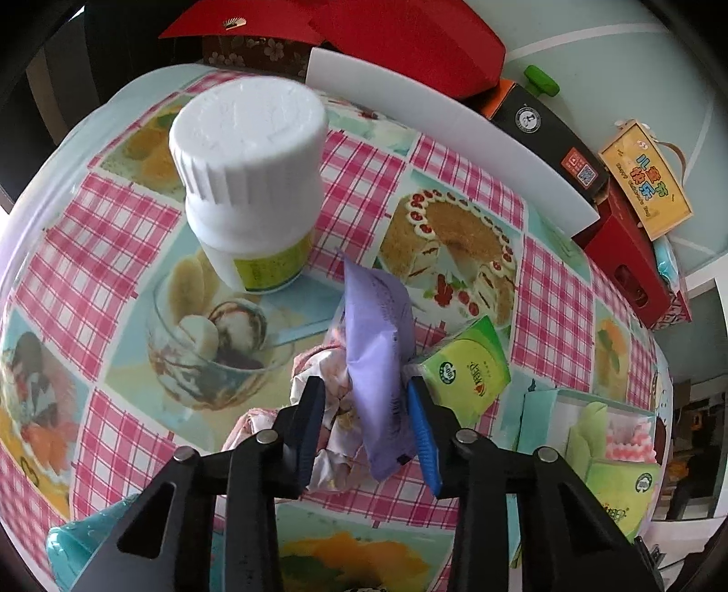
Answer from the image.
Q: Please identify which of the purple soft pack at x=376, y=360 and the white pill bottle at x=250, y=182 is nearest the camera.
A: white pill bottle
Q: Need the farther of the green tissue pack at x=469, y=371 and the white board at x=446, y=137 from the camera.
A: white board
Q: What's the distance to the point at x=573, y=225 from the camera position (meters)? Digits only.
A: 0.27
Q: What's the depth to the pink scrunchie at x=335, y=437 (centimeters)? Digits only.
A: 12
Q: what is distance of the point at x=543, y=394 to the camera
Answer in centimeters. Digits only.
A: 15
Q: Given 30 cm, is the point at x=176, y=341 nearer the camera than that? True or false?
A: true
